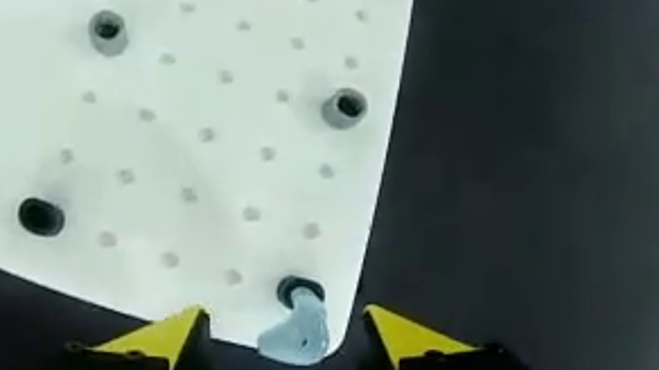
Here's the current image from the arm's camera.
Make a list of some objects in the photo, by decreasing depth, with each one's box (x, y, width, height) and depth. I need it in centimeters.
gray cylindrical peg: [323, 88, 45, 41]; 15.7 cm
gray cylindrical peg: [88, 11, 41, 45]; 14.0 cm
light blue plastic part: [257, 289, 73, 76]; 11.1 cm

